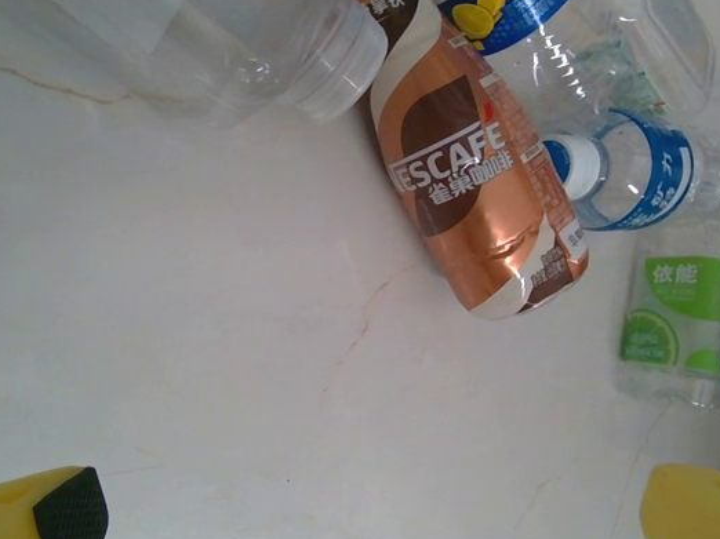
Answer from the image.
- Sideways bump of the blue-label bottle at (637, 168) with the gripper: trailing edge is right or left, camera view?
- left
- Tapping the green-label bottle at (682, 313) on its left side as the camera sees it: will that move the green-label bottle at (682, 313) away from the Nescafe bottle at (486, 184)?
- yes
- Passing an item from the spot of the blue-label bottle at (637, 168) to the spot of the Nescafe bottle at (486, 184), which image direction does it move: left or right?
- left
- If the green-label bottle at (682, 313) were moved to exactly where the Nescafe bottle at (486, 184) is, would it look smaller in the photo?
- no
